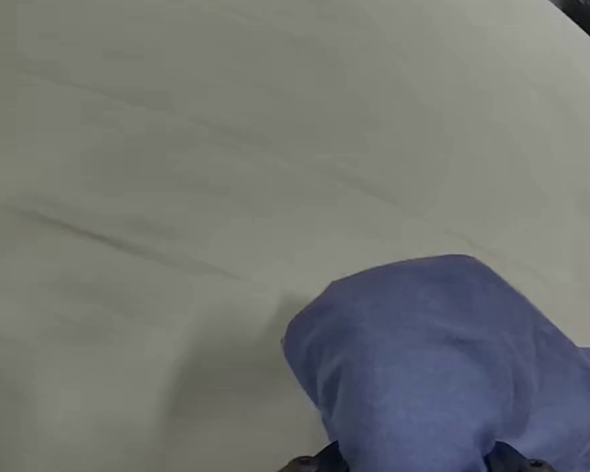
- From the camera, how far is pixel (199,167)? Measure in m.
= 0.197
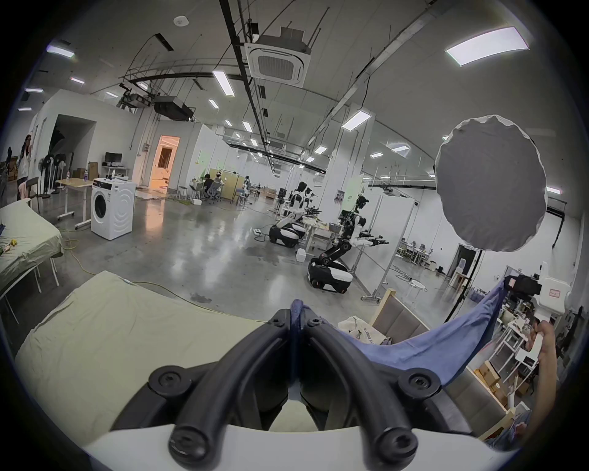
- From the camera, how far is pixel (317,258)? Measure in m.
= 2.787
